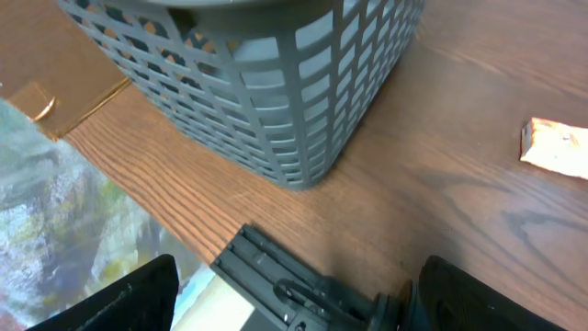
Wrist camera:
1. Find the depth of the surface at (x=209, y=199). Answer in a sentence.
The range from the camera to the surface at (x=209, y=199) is 383 millimeters.
2. camera to the surface at (x=495, y=99) distance pls
Answer in a sentence.
Looking through the camera, the surface at (x=495, y=99) is about 407 millimeters away.
3. which one is more distant the surface at (x=347, y=82) or the surface at (x=184, y=231)
Answer in a sentence.
Of the surface at (x=347, y=82) and the surface at (x=184, y=231), the more distant from the viewpoint is the surface at (x=184, y=231).
4. Estimate the distance between the camera and the surface at (x=430, y=174). Answer in a sentence.
The distance from the camera to the surface at (x=430, y=174) is 362 millimeters.
5. Distance of the surface at (x=346, y=218) from the lens? Answer in a sentence.
From where the picture was taken, the surface at (x=346, y=218) is about 347 millimeters away.
6. depth of the surface at (x=390, y=245)
Answer in a sentence.
The camera depth at the surface at (x=390, y=245) is 325 millimeters.
7. how far between the surface at (x=430, y=174) and the surface at (x=495, y=99)
Answer in a sentence.
Measured point to point, the surface at (x=430, y=174) and the surface at (x=495, y=99) are 157 millimeters apart.
8. Taking depth into account, what's the distance between the surface at (x=390, y=245) and the surface at (x=184, y=231)? Answer in a sentence.
The surface at (x=390, y=245) and the surface at (x=184, y=231) are 244 millimeters apart.
